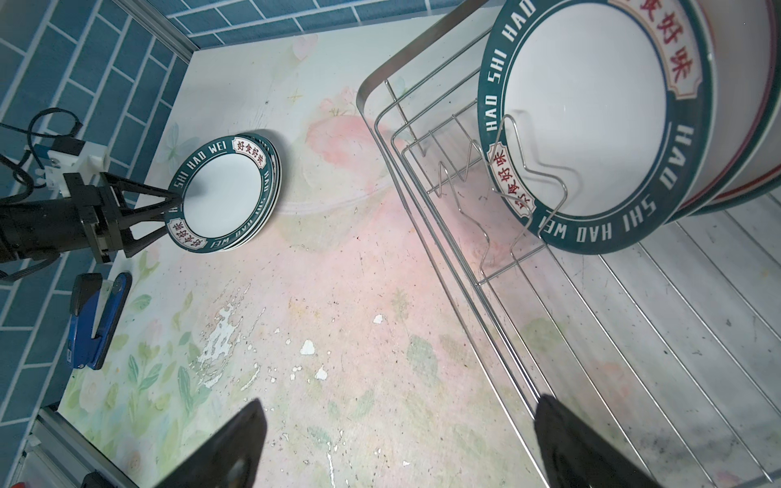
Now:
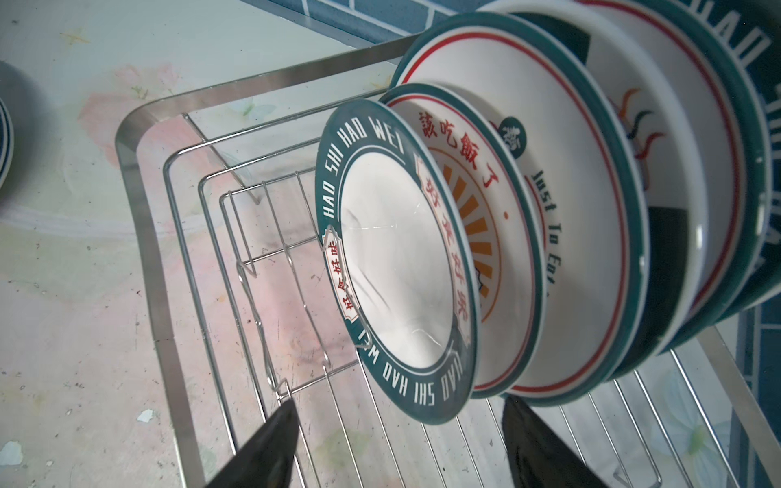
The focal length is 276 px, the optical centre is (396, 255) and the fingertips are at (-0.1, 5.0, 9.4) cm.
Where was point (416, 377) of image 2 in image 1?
[619, 213]
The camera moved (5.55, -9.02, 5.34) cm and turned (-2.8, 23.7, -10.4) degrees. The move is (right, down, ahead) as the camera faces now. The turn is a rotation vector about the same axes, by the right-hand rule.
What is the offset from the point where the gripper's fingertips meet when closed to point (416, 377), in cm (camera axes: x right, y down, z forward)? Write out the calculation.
In image 1: (619, 213)
Lens distortion: small
Corrected for the turn = (619, 213) rotated by (2.8, -23.7, 10.4) degrees = (476, 233)
Parallax in y = 233 - 377 = -144 px
Pixels from centre = 233 - 255 = -22 px
Depth = (focal length · move down - pixels from centre · move ahead) / parallax = (276 · (-9.02) - (-22) · 5.34) / (-144) = (-2489.52 - (-117.48)) / (-144) = -2372.04 / (-144) = 16.5 cm
Right of the camera ≈ 1.2 cm
Down from the camera ≈ 6.8 cm
Offset = (right, down, depth) - fingertips = (1.2, 6.8, 16.5) - (-0.1, 5.0, 9.4) = (1.3, 1.8, 7.1) cm
Is that point where the fingertips would close? no
